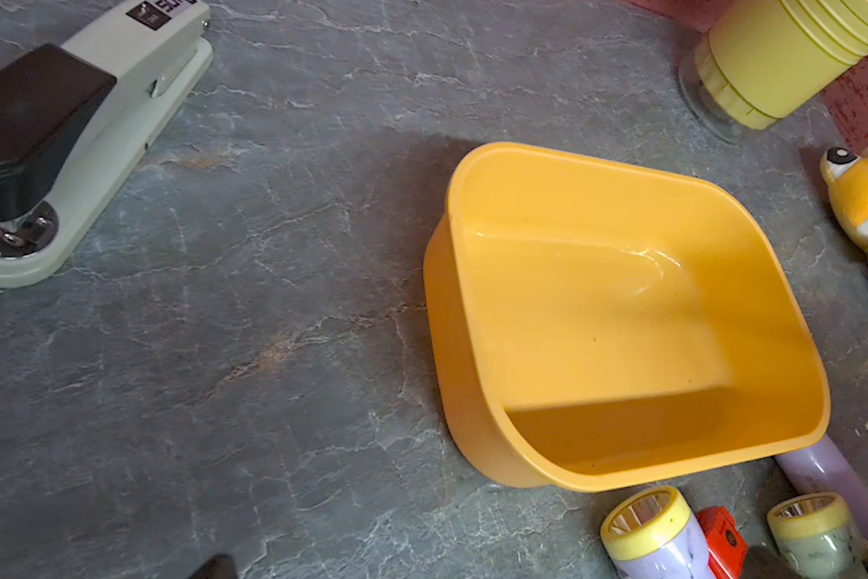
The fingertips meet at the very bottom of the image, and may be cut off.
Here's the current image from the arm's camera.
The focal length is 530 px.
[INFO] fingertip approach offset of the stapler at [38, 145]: 114 mm
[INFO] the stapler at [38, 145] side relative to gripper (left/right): left
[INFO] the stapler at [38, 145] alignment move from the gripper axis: left 150 mm, up 44 mm
